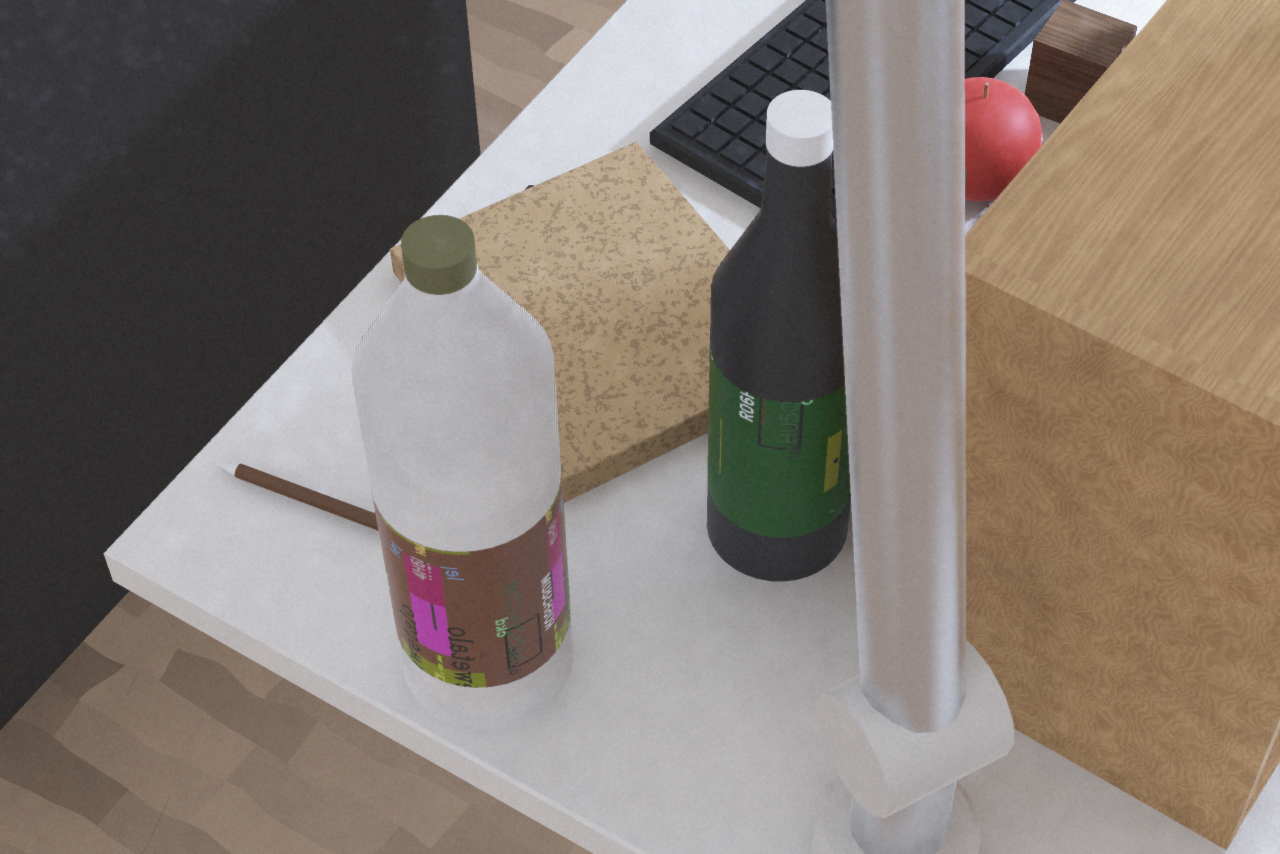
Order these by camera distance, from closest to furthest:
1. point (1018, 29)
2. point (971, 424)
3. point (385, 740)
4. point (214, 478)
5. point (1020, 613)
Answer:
point (971, 424)
point (1020, 613)
point (214, 478)
point (1018, 29)
point (385, 740)

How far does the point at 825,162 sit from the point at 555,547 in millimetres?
221

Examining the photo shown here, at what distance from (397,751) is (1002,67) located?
78.4 centimetres

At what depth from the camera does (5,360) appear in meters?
1.66

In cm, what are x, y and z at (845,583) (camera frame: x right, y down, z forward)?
(10.8, 8.2, 118.0)

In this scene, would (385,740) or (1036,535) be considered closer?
(1036,535)

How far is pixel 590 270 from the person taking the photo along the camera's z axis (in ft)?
4.24

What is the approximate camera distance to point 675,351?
4.111ft

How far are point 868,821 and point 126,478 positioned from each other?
1014mm

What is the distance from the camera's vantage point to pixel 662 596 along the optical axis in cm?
117.6

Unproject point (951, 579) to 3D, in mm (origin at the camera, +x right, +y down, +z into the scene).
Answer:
(124, 61, 896)

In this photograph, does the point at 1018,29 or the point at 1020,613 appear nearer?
the point at 1020,613

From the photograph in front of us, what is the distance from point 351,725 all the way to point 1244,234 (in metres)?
1.11

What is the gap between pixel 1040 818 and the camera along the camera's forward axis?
1.09 m

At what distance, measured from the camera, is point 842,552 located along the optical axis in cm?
119.2

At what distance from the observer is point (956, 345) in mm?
817

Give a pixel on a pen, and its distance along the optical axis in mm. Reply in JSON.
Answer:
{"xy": [301, 494], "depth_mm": 1211}

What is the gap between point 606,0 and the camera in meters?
2.42
